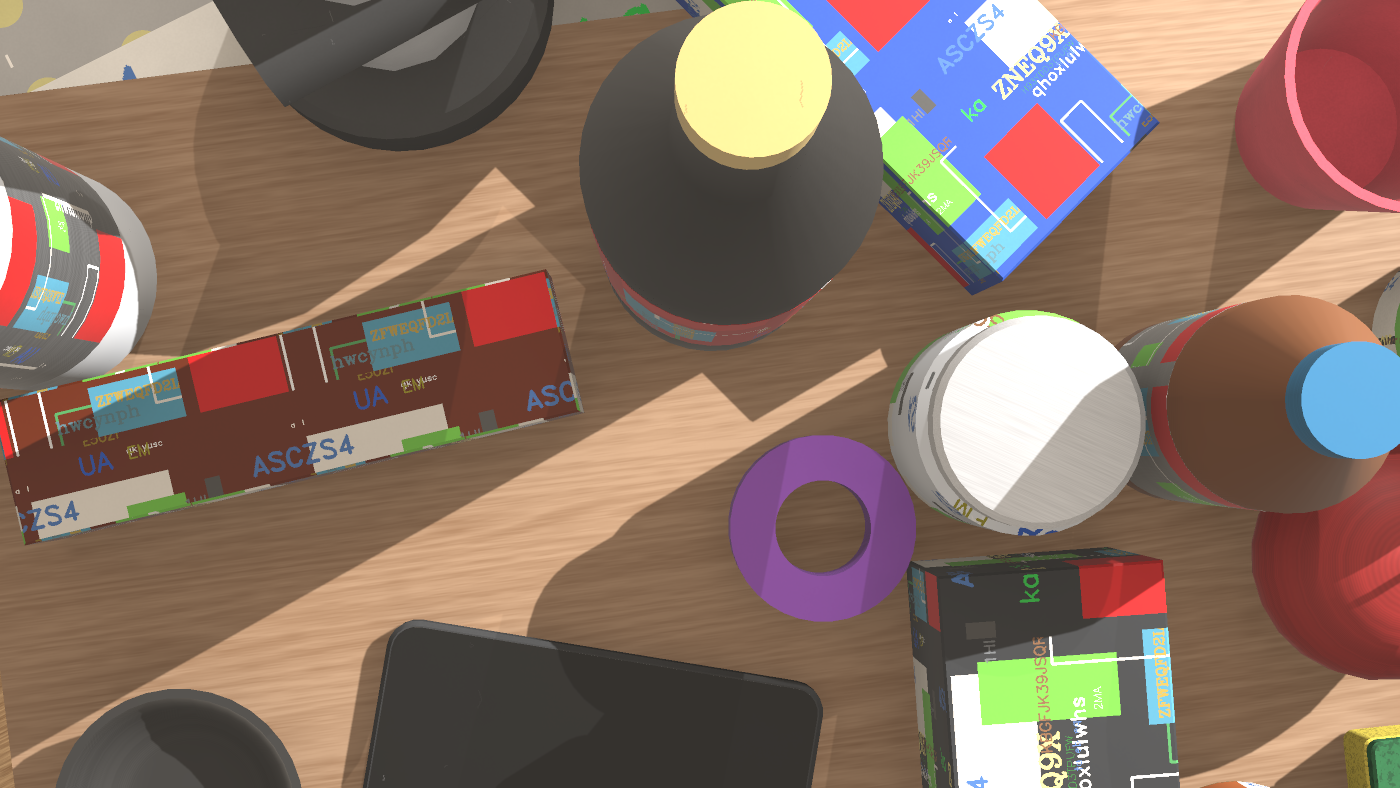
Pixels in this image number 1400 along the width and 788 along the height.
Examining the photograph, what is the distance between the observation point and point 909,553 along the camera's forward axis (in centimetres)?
65.4

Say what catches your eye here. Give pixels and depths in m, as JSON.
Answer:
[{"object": "box", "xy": [287, 407], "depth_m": 0.634}, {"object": "bottle", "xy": [728, 174], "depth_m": 0.403}]

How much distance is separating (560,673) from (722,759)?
0.062 metres

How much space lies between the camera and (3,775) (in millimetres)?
1544

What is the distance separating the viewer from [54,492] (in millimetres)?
632

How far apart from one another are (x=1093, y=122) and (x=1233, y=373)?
11.5 cm

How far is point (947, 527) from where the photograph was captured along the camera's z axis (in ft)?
2.211

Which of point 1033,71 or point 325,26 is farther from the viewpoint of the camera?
point 1033,71

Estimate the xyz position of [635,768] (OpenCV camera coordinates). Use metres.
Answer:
(-0.022, 0.126, 0.661)

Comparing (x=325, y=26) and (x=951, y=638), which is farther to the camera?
(x=951, y=638)

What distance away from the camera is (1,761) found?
1.545 m

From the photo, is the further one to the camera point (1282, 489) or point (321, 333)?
point (321, 333)

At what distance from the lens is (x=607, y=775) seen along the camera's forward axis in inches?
26.03

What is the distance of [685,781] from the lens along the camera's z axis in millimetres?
662

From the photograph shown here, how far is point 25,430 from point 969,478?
0.302 meters

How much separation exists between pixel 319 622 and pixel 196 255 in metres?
0.132

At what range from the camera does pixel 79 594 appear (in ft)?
2.189

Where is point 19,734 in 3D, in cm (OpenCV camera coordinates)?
(-23.1, 11.6, 66.6)
